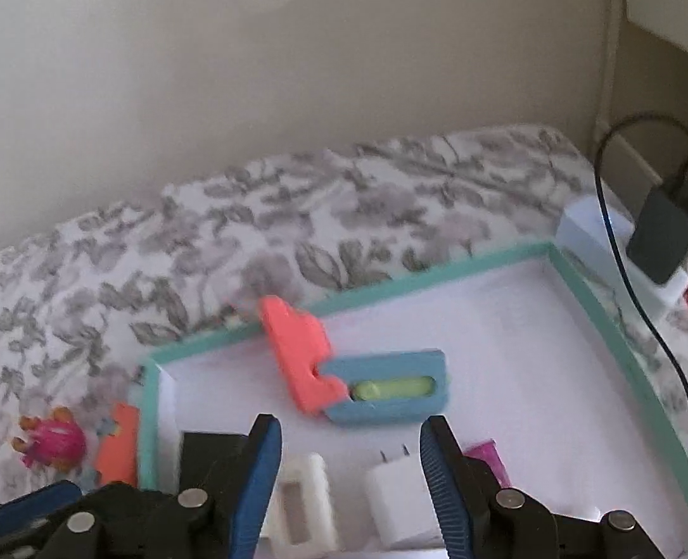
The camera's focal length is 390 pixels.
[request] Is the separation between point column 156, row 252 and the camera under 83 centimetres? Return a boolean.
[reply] True
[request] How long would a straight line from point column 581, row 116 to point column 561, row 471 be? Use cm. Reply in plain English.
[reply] About 47.7 centimetres, straight-line.
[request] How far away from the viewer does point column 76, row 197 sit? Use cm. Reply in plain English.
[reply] 48.0 centimetres from the camera.
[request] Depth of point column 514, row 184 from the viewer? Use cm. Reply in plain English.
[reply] Around 34.4 centimetres.
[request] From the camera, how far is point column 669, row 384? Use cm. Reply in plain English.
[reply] Around 18.8 centimetres.
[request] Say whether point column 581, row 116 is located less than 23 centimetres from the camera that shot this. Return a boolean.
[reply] False
